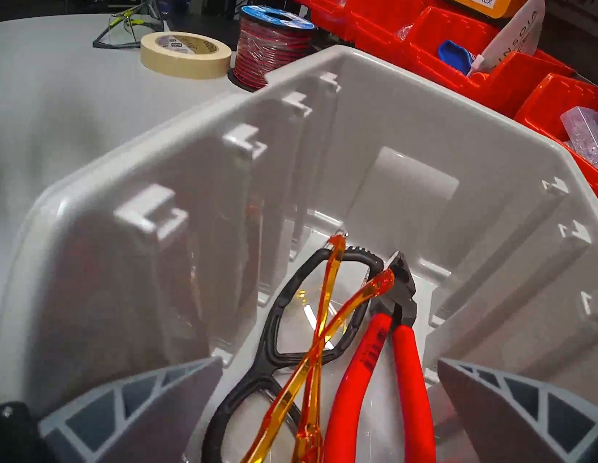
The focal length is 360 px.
Input: closest to cam between point 396,385 and point 134,18?
Output: point 396,385
Input: Estimate the depth separation of point 284,62 relative to point 144,98.
Output: about 6.0 cm
Input: distance from camera to point 163,69?
Output: about 42.7 cm
Input: Determine the additional camera distance of point 403,43 over point 242,420.
Output: about 17.1 cm
Input: If you stretched a string from point 242,420 straight to point 396,385, how long would it be?
Output: about 8.8 cm
Input: Estimate the true distance between point 134,18 and point 403,43.
Output: about 43.8 cm
Input: how far between point 144,98 and point 284,62
Output: about 16.9 cm
